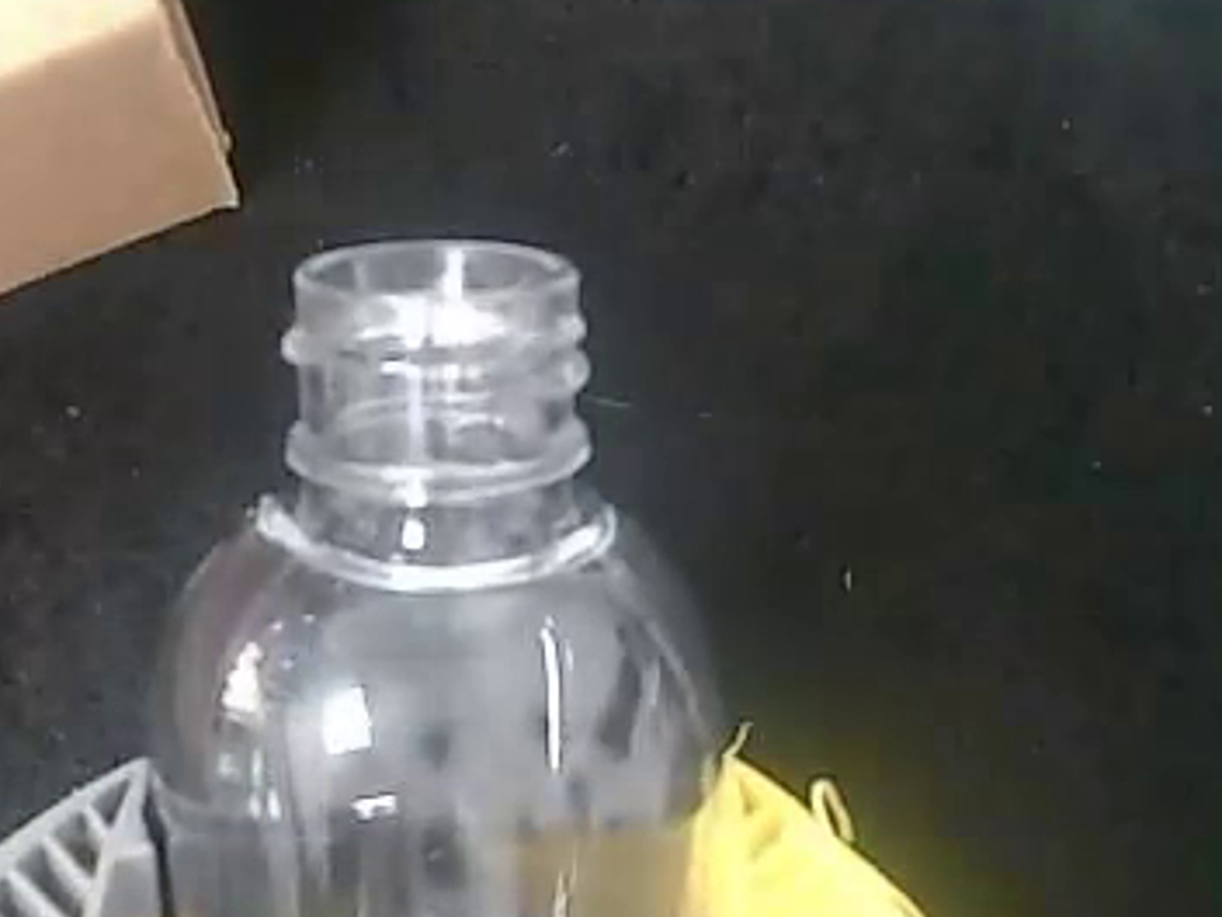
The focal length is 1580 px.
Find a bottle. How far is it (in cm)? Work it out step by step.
Pixel: (446, 734)
Endpoints: (164, 845), (692, 845)
Span in pixels = 692 - 164 = 528 px
Real span: about 3.8 cm
Distance from the camera = focal length * real span / span in pixels = 1580 * 3.8 / 528 = 11.4 cm
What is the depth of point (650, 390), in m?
0.157
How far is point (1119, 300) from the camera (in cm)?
15.6
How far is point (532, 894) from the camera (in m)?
0.106
